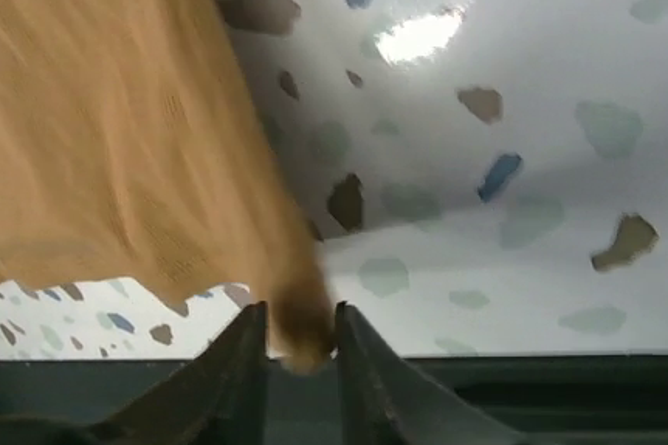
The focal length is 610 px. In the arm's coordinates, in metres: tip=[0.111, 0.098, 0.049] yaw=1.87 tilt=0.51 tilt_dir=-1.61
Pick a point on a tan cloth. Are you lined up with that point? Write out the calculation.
Tan cloth: pixel (25, 109)
Where the gripper would land: (317, 290)
Gap right in the picture ≈ -0.128 m
Gap up in the picture ≈ 0.007 m
Picture right, in the arm's axes = (cos(yaw), sin(yaw)) = (cos(1.87), sin(1.87)) = (-0.295, 0.956)
Picture up, in the arm's axes = (-sin(yaw), cos(yaw)) = (-0.956, -0.295)
Move = gap right · picture right + gap up · picture up = -0.128 · (-0.295, 0.956) + 0.007 · (-0.956, -0.295) = (0.031, -0.124) m
Goal = tip + move = (0.111, 0.098) + (0.031, -0.124) = (0.142, -0.026) m
Length of the move = √(0.031² + (-0.124)²) = 0.128 m
Lined up (within 0.02 m)? 0.128 ≥ 0.02, so no
